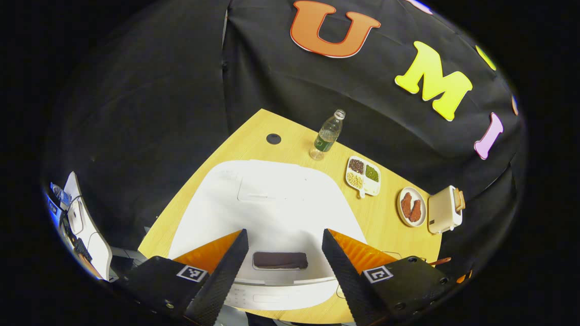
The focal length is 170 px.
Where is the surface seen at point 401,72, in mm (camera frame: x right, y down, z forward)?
(418, -392, 411)

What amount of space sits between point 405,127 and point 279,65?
0.614m

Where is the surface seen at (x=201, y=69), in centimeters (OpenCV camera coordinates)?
(-36.4, -43.9, 49.2)

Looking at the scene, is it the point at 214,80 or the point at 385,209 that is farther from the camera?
the point at 214,80

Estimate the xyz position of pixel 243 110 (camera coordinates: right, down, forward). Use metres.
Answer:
(-0.240, -0.315, 0.785)

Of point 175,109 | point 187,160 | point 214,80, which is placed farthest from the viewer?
point 187,160

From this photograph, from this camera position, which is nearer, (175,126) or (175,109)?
(175,109)

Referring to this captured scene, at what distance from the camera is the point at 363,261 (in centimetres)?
8.5

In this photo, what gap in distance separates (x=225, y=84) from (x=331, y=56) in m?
0.490

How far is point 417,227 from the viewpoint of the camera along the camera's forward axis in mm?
451

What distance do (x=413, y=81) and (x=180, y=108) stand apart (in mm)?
960

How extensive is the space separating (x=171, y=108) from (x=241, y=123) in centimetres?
42.1

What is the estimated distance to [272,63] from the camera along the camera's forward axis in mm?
550

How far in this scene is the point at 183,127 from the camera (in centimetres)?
62.0

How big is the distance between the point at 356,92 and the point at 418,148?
1.422ft

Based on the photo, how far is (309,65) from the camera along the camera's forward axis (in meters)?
0.526

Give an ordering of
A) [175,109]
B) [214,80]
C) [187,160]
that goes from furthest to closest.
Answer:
[187,160] → [214,80] → [175,109]

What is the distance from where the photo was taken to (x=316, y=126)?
2.411 feet

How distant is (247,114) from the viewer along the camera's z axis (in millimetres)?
805

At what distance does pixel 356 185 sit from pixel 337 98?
1.309 feet

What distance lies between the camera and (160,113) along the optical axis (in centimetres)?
46.9

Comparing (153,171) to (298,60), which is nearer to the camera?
(298,60)

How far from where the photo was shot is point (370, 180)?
526 millimetres
